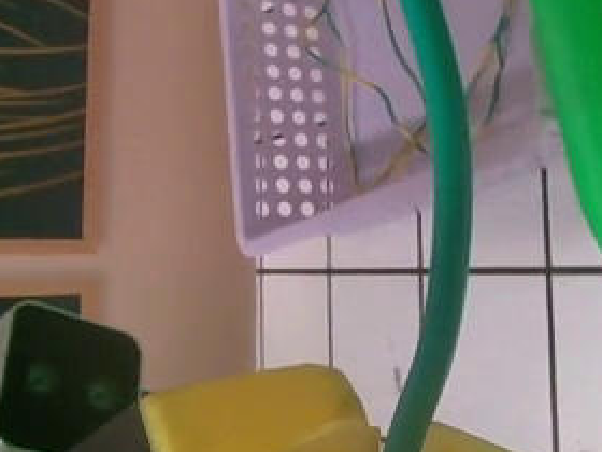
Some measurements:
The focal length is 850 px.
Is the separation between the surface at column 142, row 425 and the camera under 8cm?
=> No
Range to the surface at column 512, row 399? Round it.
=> 42cm
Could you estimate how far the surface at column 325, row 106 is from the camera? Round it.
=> 55cm
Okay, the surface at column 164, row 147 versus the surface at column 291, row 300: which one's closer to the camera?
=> The surface at column 291, row 300
